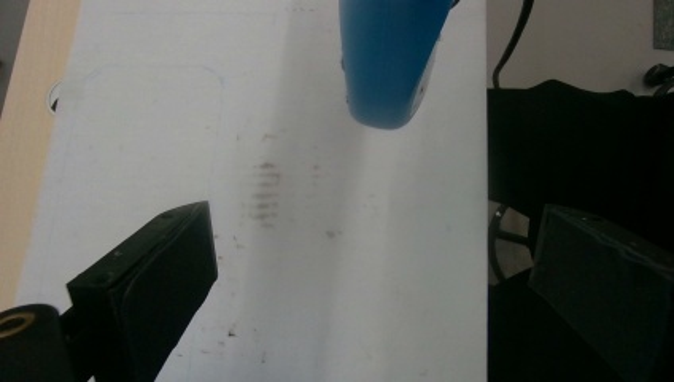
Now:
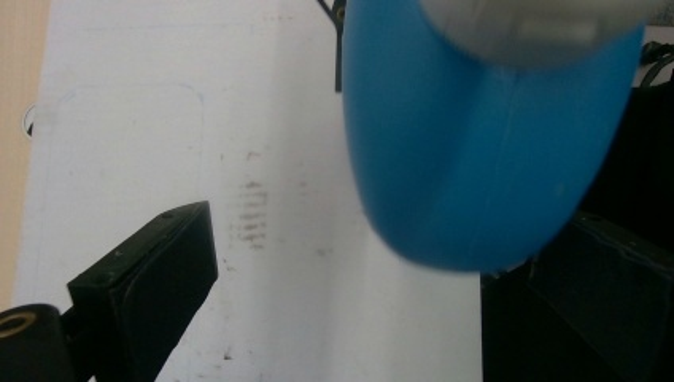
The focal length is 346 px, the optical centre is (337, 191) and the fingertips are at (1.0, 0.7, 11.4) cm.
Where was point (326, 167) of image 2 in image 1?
[338, 152]
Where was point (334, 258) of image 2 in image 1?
[343, 240]
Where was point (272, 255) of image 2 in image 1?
[282, 234]
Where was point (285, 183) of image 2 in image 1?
[298, 165]
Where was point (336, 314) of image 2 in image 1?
[341, 295]
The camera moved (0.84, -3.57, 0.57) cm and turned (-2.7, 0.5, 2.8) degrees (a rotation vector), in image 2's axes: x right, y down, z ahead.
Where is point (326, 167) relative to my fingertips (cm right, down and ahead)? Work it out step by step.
In image 1: (338, 152)
Lens distortion: small
With the camera's turn undone = (338, 152) rotated by (2.7, -0.5, -2.8) degrees = (333, 135)
Disparity in y = 135 - 167 = -32 px
Pixels from centre = 135 - 191 = -56 px
Depth = (focal length · move down - pixels from centre · move ahead) / disparity = (346 · (-3.57) - (-56) · 0.57) / (-32) = (-1235.22 - (-31.92)) / (-32) = -1203.3 / (-32) = 37.6 cm
Right of the camera = (x - centre x) · depth / focal length = (326 - 337) · 37.6 / 346 = -1.2 cm
Down from the camera = (y - centre y) · depth / focal length = (167 - 191) · 37.6 / 346 = -2.6 cm
Offset = (right, down, depth) - fingertips = (-1.2, -2.6, 37.6) - (1.0, 0.7, 11.4) = (-2.2, -3.3, 26.2) cm
Would the fingertips close on that exact spot? no
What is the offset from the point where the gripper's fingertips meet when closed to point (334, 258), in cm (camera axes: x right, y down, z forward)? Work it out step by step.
In image 1: (343, 240)
Lens distortion: small
With the camera's turn undone = (343, 240) rotated by (2.7, -0.5, -2.8) degrees = (342, 223)
Disparity in y = 223 - 258 = -35 px
Pixels from centre = 223 - 191 = 32 px
Depth = (focal length · move down - pixels from centre · move ahead) / disparity = (346 · (-3.57) - 32 · 0.57) / (-35) = (-1235.22 - 18.24) / (-35) = -1253.46 / (-35) = 35.8 cm
Right of the camera = (x - centre x) · depth / focal length = (334 - 337) · 35.8 / 346 = -0.3 cm
Down from the camera = (y - centre y) · depth / focal length = (258 - 191) · 35.8 / 346 = 6.9 cm
Offset = (right, down, depth) - fingertips = (-0.3, 6.9, 35.8) - (1.0, 0.7, 11.4) = (-1.3, 6.2, 24.4) cm
Would the fingertips close on that exact spot? no
